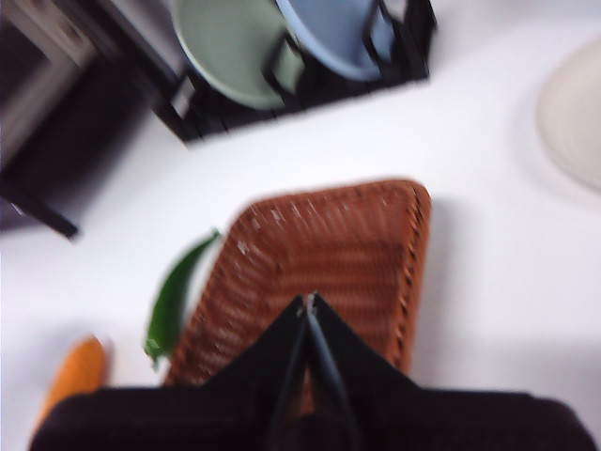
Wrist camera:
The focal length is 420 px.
Only counting the approach direction, the basket at [329, 244] is forward of the fingertip plane by 26.9 centimeters.
The left-right offset of the basket at [329, 244] with respect to the end effector is 2.0 centimeters right.
